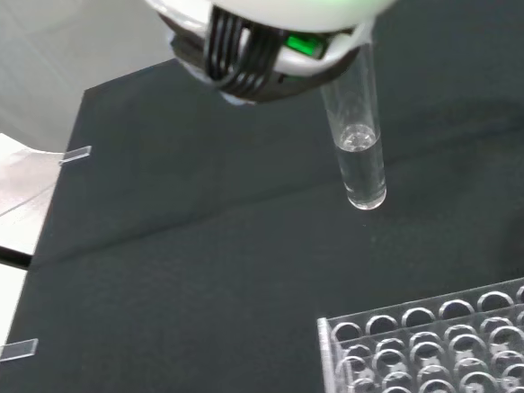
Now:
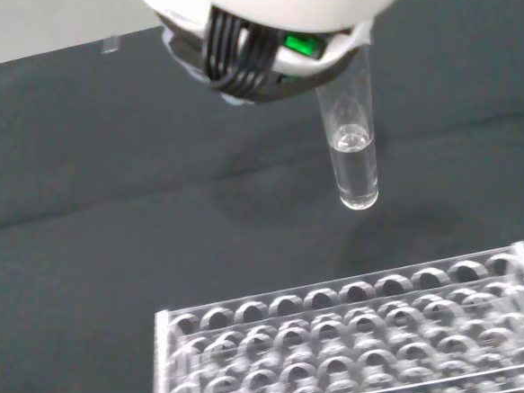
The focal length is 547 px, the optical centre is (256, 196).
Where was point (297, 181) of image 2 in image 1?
[436, 175]
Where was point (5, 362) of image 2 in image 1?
[164, 370]
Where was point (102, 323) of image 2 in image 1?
[252, 329]
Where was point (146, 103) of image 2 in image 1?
[264, 107]
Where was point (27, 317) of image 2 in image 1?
[179, 325]
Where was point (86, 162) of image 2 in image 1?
[213, 170]
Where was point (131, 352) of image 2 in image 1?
[286, 358]
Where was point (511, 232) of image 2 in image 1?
out of view
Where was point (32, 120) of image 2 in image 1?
[156, 132]
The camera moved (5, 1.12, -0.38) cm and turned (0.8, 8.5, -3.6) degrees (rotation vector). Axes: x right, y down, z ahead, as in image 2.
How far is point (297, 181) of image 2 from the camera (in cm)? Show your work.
Match in image 1: (436, 175)
Lens distortion: small
Without the rotation = (436, 175) rotated by (-0.8, -8.5, 3.6) degrees = (350, 192)
Disparity in x = 350 − 297 = 53 px
Pixels from centre = 350 − 256 = 94 px
Depth = (focal length × move right − pixels from centre × move ahead) ÷ disparity = (547 × 5 − 94 × (-0.38)) ÷ 53 = (2735 − (-35.72)) ÷ 53 = 2770.72 ÷ 53 = 52.3 cm
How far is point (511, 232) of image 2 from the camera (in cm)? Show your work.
Match in image 1: out of view, so can't triangulate
Depth ≈ 44.9 cm
